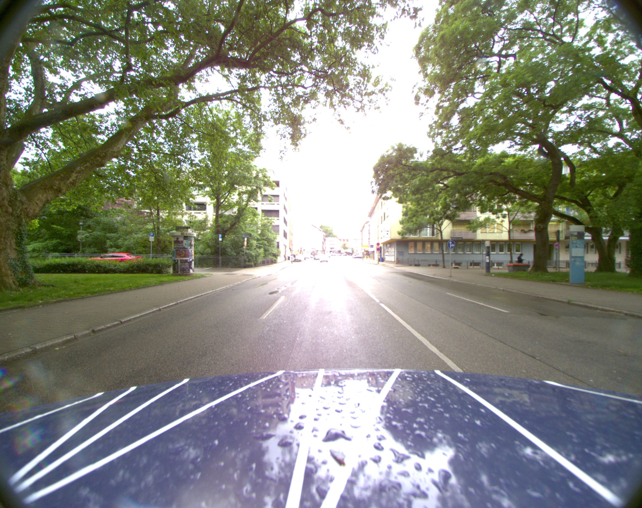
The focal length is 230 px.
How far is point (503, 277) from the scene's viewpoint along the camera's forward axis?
1453 cm

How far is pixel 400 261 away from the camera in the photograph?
34.5 meters

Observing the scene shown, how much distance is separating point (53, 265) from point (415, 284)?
24204mm

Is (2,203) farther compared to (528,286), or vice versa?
(528,286)

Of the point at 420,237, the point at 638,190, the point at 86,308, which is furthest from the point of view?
the point at 420,237

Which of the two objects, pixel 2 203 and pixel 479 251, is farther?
pixel 479 251

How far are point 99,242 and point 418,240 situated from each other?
43.5 m

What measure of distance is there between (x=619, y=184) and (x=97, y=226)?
45.3 meters

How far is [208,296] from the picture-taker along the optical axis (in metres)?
9.37

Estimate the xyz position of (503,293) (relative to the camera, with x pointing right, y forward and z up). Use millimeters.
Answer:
(8255, 10290, -1673)

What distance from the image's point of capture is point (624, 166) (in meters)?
11.9

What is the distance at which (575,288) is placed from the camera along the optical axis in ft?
33.6

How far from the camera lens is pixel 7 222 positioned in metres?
6.89

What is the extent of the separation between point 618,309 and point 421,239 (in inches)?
1092

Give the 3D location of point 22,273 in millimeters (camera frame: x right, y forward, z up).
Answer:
(-9701, 7295, -538)

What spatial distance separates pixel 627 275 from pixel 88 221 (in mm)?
43935

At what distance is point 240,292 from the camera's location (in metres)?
10.4

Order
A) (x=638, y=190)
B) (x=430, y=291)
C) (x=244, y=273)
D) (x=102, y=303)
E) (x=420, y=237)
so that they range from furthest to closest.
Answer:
(x=420, y=237), (x=244, y=273), (x=638, y=190), (x=430, y=291), (x=102, y=303)

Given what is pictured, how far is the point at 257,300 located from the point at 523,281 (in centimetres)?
1458

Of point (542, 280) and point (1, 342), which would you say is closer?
point (1, 342)

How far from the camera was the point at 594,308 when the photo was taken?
701cm

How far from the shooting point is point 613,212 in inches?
410

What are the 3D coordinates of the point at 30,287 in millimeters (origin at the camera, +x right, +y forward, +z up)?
(-9556, 7387, -1025)
